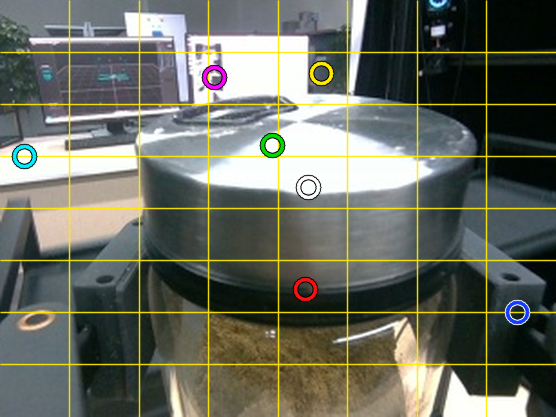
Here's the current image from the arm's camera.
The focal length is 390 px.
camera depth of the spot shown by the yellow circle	495 centimetres.
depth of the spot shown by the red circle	5 centimetres.
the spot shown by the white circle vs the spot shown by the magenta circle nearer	The spot shown by the white circle.
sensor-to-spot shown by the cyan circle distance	142 centimetres.
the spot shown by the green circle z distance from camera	6 centimetres.
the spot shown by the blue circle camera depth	7 centimetres.
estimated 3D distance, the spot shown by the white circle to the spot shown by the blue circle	5 centimetres.
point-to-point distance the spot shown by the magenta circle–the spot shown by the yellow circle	340 centimetres.
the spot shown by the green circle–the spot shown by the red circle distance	2 centimetres.
